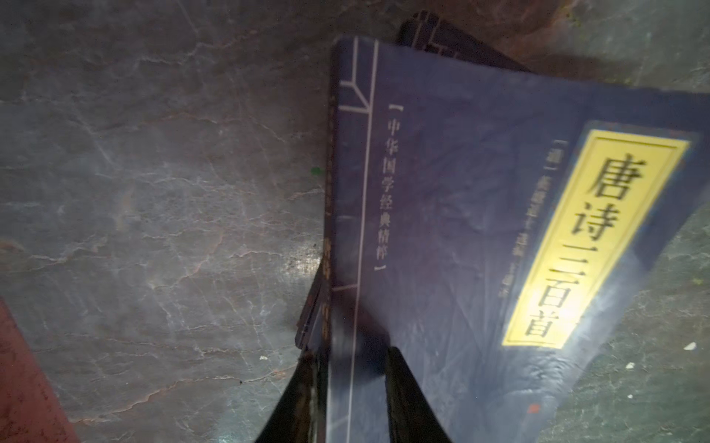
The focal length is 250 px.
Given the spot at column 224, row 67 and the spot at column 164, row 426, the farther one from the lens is the spot at column 164, row 426.
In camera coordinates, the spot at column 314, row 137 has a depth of 129 mm.
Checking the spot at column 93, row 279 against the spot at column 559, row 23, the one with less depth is the spot at column 559, row 23.
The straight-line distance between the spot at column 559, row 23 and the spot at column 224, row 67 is 157 mm.
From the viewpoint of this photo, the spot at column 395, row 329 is 100 mm away.
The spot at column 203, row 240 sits 148 mm from the camera.
